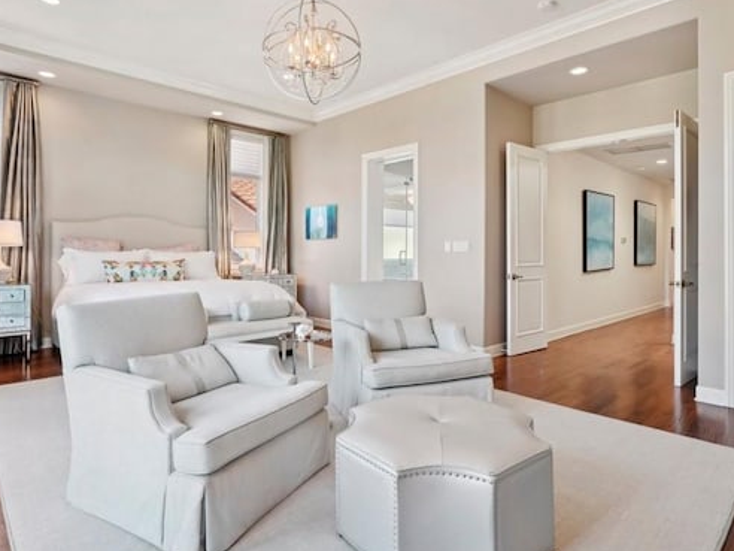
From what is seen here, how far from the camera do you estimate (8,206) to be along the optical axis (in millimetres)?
4806

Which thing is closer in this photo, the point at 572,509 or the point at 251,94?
the point at 572,509

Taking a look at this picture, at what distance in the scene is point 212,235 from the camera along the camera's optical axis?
6.47m

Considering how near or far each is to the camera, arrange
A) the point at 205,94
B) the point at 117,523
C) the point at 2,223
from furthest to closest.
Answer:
the point at 205,94
the point at 2,223
the point at 117,523

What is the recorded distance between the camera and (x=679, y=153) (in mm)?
3810

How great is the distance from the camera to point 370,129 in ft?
19.7

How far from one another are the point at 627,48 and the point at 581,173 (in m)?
2.86

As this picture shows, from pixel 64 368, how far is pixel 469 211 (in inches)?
156

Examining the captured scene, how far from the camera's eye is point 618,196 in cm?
776

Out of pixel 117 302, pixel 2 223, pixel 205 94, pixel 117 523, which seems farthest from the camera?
pixel 205 94

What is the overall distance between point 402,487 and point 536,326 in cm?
419

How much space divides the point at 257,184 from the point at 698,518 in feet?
21.2

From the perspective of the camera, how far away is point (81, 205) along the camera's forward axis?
539cm

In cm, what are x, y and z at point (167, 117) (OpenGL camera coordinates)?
(-263, 209, -610)

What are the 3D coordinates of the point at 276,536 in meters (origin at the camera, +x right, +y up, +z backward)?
(-0.35, -1.00, -1.81)

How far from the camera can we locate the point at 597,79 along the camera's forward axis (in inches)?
184

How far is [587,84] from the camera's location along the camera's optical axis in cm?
480

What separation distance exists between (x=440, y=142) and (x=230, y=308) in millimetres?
2888

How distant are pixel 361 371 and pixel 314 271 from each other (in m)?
4.18

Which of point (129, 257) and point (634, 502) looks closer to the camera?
point (634, 502)

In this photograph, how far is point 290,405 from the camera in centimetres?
206

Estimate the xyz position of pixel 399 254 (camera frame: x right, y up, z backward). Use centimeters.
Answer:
(46, 31, -683)

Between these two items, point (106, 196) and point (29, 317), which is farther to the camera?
point (106, 196)
